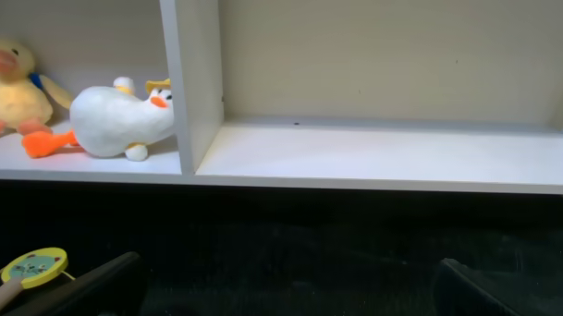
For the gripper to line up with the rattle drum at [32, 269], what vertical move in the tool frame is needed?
Should be 5.8 inches down.
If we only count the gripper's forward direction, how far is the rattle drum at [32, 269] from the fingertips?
It's 5.0 inches.
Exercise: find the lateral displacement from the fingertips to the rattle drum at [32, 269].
9.7 inches left, approximately.
